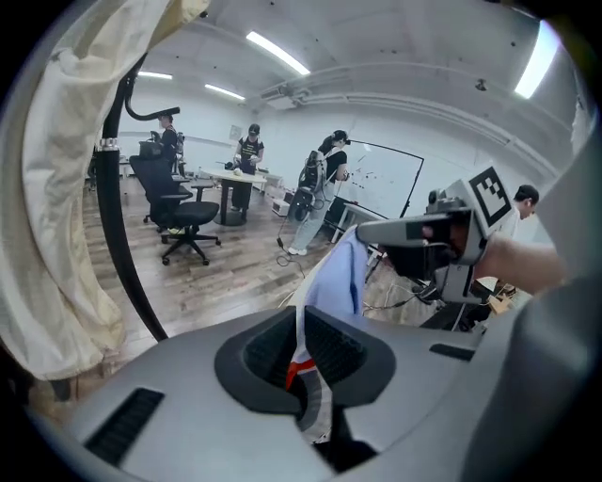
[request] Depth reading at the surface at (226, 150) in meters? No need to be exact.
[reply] 4.6
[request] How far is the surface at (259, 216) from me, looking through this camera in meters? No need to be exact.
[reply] 2.7
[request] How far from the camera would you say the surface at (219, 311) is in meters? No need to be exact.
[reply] 0.9
